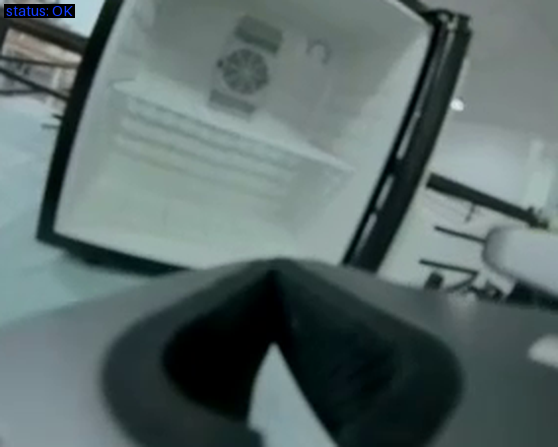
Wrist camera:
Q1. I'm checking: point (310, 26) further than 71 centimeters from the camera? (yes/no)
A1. no

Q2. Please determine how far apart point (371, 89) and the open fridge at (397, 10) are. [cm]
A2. 13.1

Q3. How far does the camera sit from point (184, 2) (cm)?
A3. 36.6

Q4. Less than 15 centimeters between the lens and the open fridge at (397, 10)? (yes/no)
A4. no

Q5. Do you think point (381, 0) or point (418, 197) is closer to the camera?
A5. point (381, 0)

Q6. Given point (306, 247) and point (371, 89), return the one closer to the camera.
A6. point (371, 89)

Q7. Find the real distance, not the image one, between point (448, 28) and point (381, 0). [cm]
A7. 10.3

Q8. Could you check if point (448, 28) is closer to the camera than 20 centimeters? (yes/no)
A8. no

